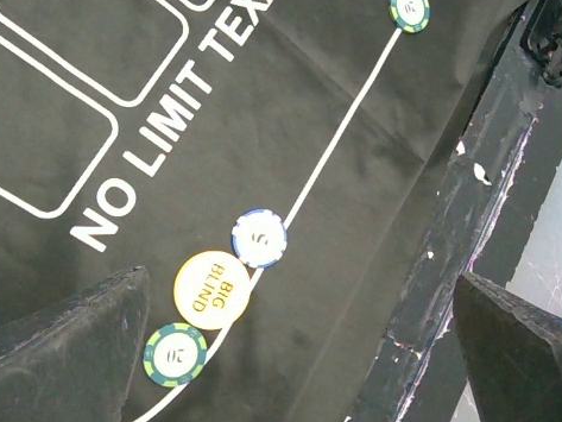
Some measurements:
<question>Please estimate how far the green poker chip @ column 177, row 344 lies ahead of the gripper tips along its pointing axis. A rough figure will do. Say it as you would aloud.</question>
<answer>sixty-four millimetres</answer>
<question>Which way is the green poker chip @ column 177, row 344 from the gripper, left or right?</question>
<answer>left</answer>
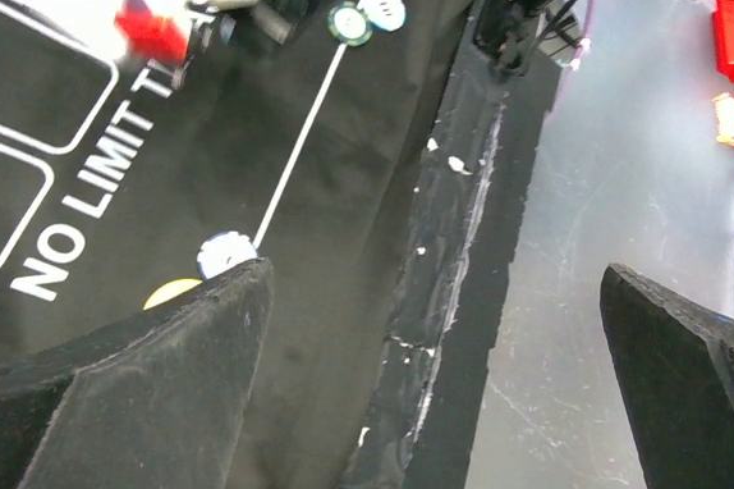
<question>Please estimate how far the green poker chip lies ahead of the gripper tips along its pointing axis. A rough figure will do. Say it as you would aloud.</question>
<answer>three hundred forty millimetres</answer>
<question>Which way is the green poker chip from the gripper, left or right?</question>
<answer>left</answer>
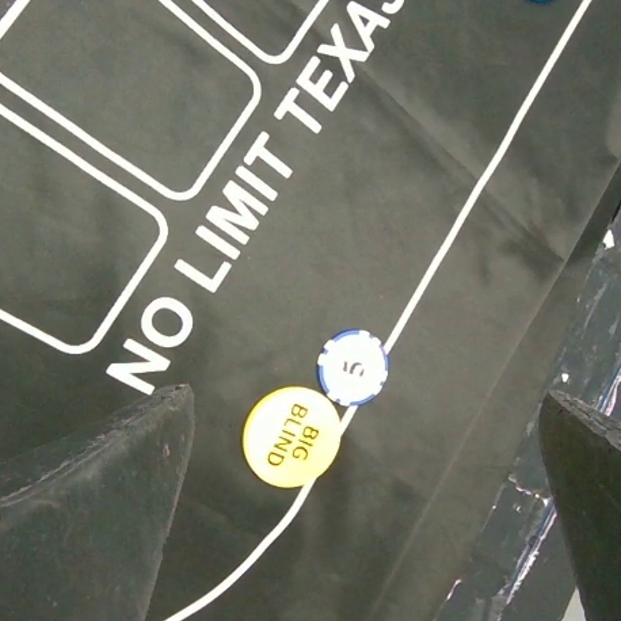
<question>Please estimate how far the white-blue chip lies ahead of the gripper tips along its pointing axis. A rough figure will do. Say it as you would aloud.</question>
<answer>one hundred four millimetres</answer>
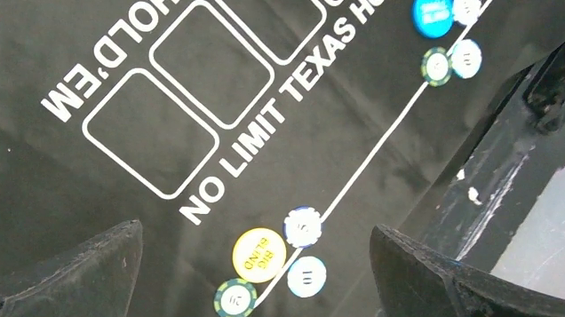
<question>Please estimate how far the green chip @ column 234, row 301 lies ahead of the gripper tips along its pointing axis. A rough figure will do. Say it as you would aloud.</question>
<answer>sixty-one millimetres</answer>
